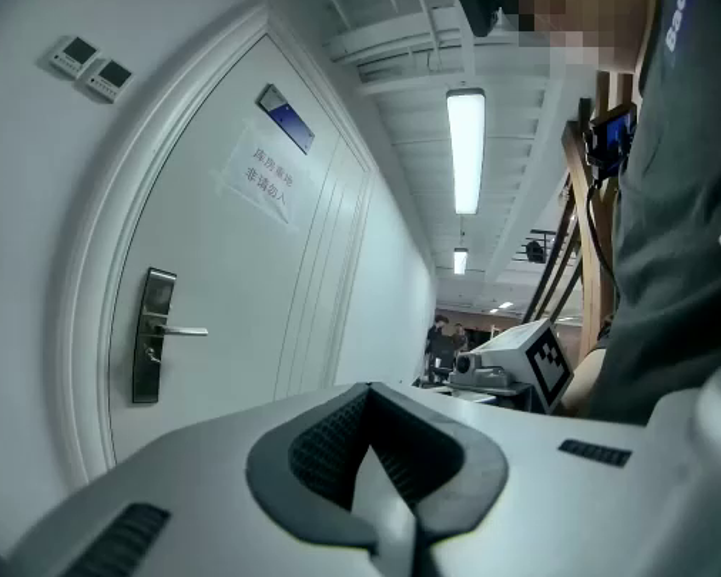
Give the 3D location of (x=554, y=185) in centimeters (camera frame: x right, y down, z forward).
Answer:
(149.3, -78.0, 119.6)

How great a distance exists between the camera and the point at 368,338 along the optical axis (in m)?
1.615

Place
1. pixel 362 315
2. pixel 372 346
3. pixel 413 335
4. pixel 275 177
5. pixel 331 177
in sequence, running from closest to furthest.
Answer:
1. pixel 275 177
2. pixel 331 177
3. pixel 362 315
4. pixel 372 346
5. pixel 413 335

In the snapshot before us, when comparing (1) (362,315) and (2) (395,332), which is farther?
(2) (395,332)

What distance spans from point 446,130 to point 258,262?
1576 millimetres

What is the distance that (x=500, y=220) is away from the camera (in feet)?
7.332

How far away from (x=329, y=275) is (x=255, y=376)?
56.2 cm

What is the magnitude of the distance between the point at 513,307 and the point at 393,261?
406.4 centimetres

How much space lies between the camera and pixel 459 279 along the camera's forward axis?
418.3 centimetres

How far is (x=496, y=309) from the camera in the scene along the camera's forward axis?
4.408m

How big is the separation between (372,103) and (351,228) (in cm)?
95.1

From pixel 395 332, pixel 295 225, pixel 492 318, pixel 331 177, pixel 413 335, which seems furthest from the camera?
pixel 492 318

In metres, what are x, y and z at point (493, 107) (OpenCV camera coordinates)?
(0.857, -1.169, 0.985)

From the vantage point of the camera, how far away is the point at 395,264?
1.971 metres

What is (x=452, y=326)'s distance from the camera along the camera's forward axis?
4636 millimetres

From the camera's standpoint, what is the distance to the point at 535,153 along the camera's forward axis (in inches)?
43.88

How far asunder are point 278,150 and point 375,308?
1.271 m

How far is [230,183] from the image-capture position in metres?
0.535

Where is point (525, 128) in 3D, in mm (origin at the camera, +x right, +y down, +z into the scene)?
(1141, -1106, 1042)

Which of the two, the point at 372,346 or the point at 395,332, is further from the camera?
the point at 395,332

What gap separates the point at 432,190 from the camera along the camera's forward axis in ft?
6.700

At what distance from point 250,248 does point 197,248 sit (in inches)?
6.78

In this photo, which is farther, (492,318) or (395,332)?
(492,318)
